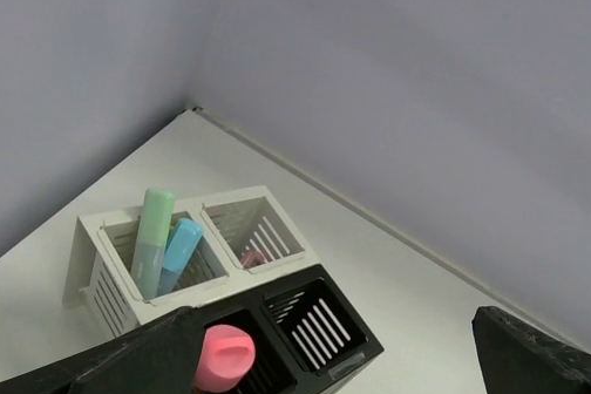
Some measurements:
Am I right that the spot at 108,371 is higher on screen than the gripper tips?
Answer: No.
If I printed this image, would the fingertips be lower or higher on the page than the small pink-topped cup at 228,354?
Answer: In the image, the fingertips appear higher than the small pink-topped cup at 228,354.
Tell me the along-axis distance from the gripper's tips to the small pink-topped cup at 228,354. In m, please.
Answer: That'd be 0.074 meters.
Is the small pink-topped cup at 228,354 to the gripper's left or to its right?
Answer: I'd say left.
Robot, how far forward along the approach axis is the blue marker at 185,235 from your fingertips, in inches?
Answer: 7.1 inches more.
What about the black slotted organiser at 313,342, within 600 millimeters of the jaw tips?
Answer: yes
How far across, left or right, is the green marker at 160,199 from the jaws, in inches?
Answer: It's 5.9 inches to the left.
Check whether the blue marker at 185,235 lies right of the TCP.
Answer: no
